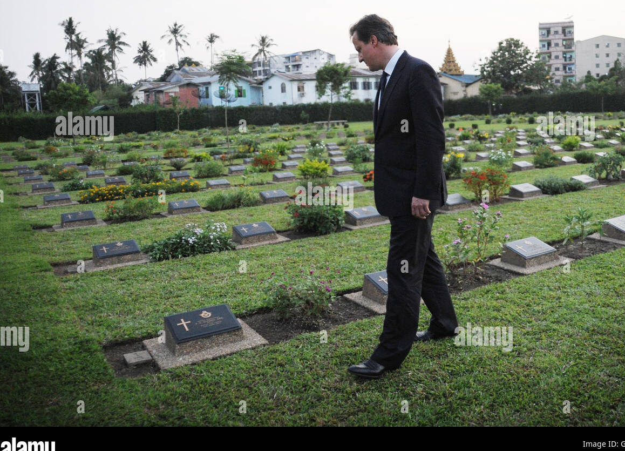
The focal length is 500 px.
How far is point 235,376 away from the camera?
12.0ft

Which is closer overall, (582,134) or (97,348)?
(97,348)

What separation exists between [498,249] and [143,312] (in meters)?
4.34

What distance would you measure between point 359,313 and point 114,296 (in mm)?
2670

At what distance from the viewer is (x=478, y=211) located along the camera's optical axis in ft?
19.3

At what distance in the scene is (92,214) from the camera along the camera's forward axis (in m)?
9.40

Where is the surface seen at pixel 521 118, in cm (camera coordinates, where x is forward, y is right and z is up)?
(3802, 1597, 822)

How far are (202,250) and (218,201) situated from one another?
337 centimetres

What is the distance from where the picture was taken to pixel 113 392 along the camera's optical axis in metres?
3.47

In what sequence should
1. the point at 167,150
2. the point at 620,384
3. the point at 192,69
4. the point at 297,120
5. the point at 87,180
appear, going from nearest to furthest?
the point at 620,384, the point at 87,180, the point at 167,150, the point at 297,120, the point at 192,69

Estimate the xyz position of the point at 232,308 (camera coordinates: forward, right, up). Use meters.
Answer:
(4.96, -0.79, -0.81)

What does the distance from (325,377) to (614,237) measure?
522 centimetres

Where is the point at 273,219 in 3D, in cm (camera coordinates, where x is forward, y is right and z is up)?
(904, -70, 11)

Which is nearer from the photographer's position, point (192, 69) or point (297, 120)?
point (297, 120)

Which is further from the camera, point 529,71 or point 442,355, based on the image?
point 529,71

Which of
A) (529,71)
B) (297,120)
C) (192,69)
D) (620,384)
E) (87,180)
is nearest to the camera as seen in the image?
(620,384)

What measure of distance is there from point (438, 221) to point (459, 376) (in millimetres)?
5101

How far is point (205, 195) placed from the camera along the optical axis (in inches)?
469

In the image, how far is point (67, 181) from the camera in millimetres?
14594

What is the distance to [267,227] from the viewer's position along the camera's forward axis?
7.74m

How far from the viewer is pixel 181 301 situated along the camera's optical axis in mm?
5203

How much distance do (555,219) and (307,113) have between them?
37616 mm
